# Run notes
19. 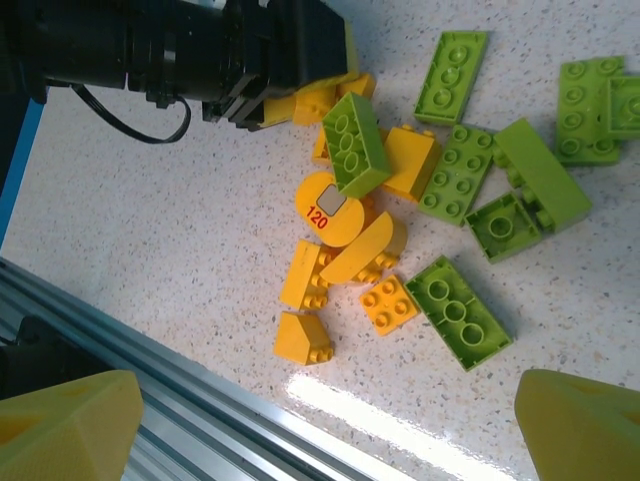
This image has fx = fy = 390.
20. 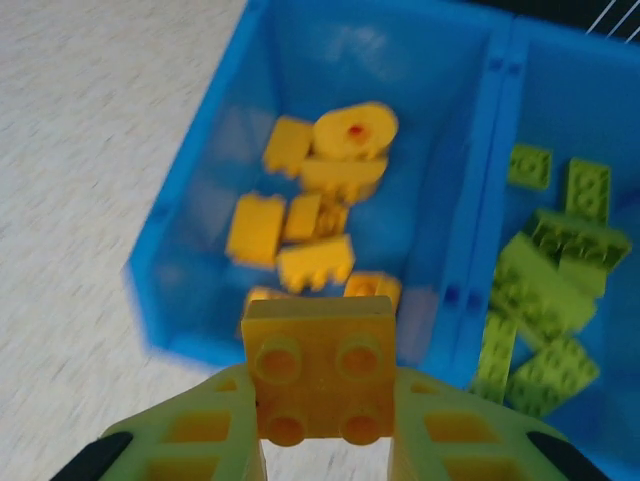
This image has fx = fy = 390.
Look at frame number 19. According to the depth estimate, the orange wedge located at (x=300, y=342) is 27.0 cm from the camera.
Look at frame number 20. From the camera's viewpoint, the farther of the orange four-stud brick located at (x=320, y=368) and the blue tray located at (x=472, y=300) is the blue tray.
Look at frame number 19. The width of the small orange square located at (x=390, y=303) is 3.2 cm.
